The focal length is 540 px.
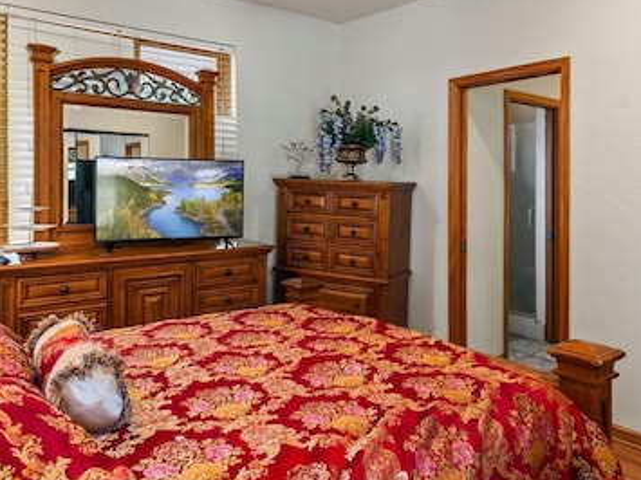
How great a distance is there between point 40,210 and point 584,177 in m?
3.24

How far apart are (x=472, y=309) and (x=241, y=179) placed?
6.35ft

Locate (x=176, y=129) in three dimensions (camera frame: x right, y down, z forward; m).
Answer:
(-1.03, -0.80, 3.88)

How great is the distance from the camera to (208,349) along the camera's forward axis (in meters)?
2.11

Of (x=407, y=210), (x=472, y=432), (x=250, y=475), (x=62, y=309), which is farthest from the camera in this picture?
(x=407, y=210)

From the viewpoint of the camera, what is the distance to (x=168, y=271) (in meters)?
3.45

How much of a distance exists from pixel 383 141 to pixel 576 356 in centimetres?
268

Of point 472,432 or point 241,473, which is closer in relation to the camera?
point 241,473

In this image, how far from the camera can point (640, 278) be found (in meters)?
2.85

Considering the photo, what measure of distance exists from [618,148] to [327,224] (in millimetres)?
1997

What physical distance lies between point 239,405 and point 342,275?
242 cm

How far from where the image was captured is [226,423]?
149 centimetres

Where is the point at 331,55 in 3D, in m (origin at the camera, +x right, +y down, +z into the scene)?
(0.10, -1.64, 4.67)

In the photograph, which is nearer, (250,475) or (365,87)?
(250,475)

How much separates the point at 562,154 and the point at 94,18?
307cm

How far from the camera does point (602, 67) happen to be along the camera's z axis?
9.57 ft

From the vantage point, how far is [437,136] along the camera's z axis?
3.95 m

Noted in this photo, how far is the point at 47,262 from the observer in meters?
3.05

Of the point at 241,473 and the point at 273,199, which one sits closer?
the point at 241,473

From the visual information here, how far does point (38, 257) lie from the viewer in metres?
3.21

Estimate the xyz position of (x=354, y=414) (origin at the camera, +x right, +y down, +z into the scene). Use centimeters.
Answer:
(10, 47, 153)

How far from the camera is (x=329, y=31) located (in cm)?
465

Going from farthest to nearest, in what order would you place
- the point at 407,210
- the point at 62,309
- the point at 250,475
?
1. the point at 407,210
2. the point at 62,309
3. the point at 250,475
